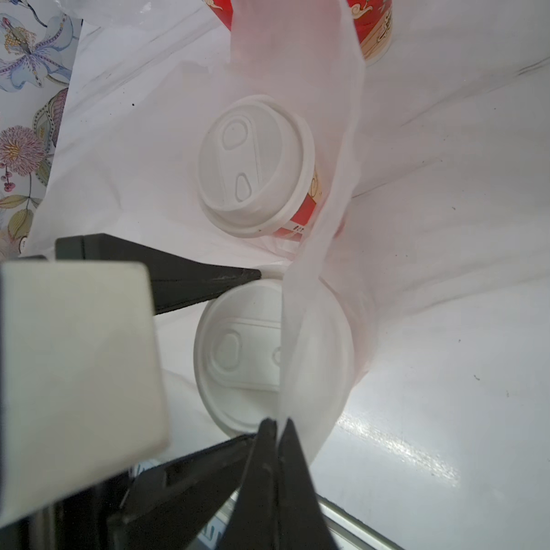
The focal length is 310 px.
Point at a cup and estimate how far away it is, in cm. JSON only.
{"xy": [259, 189], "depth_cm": 18.0}
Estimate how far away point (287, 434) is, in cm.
8.4
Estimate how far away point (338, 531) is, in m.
0.32
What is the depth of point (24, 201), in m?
0.66
